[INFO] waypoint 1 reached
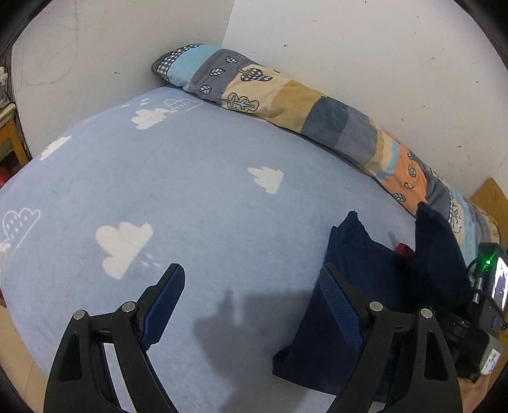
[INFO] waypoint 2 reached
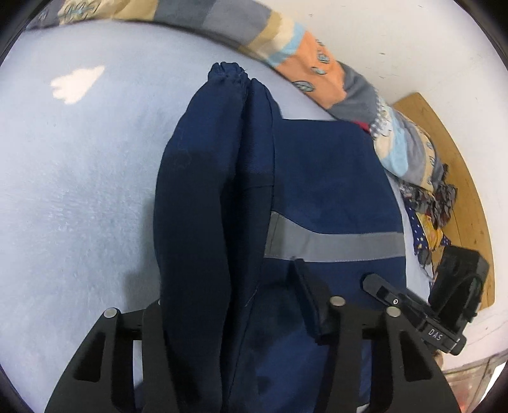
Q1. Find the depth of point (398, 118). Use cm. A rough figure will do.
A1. Around 60 cm.

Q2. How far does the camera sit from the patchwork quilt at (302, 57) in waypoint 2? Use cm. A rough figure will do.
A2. Roughly 32 cm.

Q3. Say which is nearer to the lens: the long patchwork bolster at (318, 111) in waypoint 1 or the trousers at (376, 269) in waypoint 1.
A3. Closer: the trousers

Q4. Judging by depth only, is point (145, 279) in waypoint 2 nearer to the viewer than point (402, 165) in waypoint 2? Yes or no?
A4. yes

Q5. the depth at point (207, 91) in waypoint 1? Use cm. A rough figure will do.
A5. Its depth is about 54 cm.

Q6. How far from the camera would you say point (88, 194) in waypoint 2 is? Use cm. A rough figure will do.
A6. Roughly 11 cm from the viewpoint.

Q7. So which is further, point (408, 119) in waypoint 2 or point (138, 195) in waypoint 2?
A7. Farther: point (408, 119) in waypoint 2

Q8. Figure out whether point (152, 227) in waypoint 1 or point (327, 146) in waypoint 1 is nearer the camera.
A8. It's point (152, 227) in waypoint 1.

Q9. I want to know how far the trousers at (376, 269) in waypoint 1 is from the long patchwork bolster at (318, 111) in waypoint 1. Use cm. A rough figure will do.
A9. I get 45 cm.

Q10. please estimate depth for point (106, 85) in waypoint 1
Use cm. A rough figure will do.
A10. I'd estimate 40 cm.

